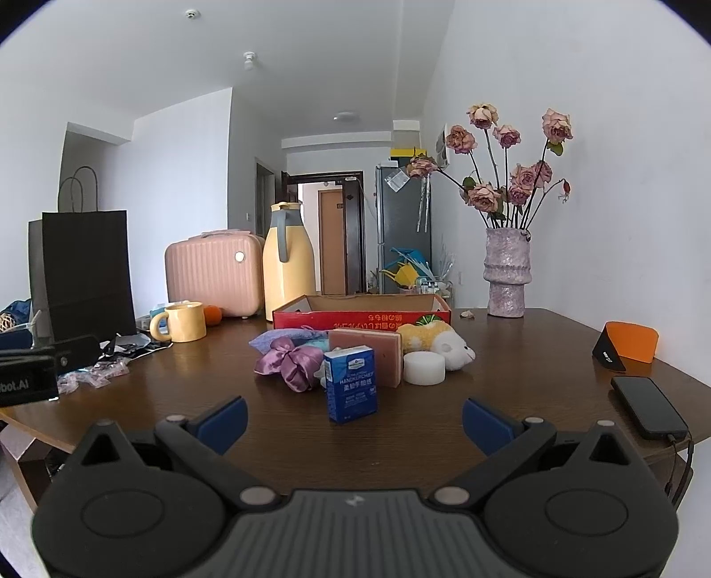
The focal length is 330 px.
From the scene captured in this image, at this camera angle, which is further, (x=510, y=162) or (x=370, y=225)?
(x=370, y=225)

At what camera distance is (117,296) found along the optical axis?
2.119ft

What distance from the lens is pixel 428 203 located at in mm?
3239

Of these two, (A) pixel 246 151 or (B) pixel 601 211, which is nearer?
(B) pixel 601 211

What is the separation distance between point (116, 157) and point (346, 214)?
11.446 ft

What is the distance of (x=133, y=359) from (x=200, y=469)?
644 mm

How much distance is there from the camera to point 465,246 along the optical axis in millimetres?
2034

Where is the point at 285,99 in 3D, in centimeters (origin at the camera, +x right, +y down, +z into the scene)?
(-79.7, -250.5, 310.8)

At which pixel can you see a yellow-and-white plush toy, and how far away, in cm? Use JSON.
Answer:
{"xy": [438, 343], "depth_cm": 49.6}

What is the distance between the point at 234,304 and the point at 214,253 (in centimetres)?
15.6

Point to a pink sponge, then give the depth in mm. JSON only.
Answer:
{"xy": [389, 359], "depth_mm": 434}

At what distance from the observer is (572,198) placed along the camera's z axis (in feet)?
2.447

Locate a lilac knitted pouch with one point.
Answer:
(264, 340)

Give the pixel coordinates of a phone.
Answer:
(649,407)

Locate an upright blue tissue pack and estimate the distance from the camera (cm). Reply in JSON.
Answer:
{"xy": [351, 385], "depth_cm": 35.0}

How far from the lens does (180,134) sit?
2.743m

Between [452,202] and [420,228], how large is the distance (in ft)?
3.333

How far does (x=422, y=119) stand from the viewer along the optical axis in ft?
10.818

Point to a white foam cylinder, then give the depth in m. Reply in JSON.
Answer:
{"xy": [423, 368], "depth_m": 0.440}

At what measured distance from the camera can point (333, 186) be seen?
5.191 m

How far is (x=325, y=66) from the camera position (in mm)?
2434

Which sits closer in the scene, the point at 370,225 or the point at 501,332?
the point at 501,332

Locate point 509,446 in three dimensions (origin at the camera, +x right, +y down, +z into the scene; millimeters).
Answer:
(41, 34, 78)
